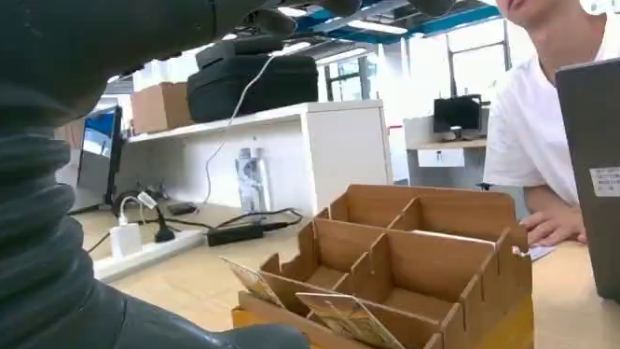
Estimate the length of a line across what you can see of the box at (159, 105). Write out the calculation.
True span ≈ 11.0 cm
Opposite edges: (156, 85), (163, 129)
Span in the image = √((163 − 156)² + (129 − 85)²) = 45 px
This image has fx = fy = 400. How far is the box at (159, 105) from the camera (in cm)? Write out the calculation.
Depth = focal length × true span ÷ span in the image = 400 × 11.0 ÷ 45 = 97.8 cm
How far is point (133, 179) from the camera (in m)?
1.527
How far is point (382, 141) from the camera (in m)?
0.768
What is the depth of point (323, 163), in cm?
66.2
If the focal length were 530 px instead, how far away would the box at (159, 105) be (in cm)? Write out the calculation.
Depth = focal length × true span ÷ span in the image = 530 × 11.0 ÷ 45 = 129.6 cm
